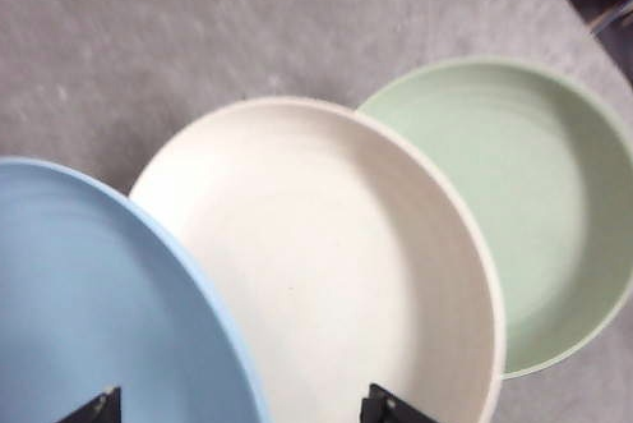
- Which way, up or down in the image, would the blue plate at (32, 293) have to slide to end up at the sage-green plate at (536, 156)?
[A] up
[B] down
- [A]
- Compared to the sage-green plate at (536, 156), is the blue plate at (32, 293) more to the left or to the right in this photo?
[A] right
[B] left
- [B]
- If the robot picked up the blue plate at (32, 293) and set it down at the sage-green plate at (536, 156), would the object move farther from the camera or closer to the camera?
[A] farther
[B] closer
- [A]
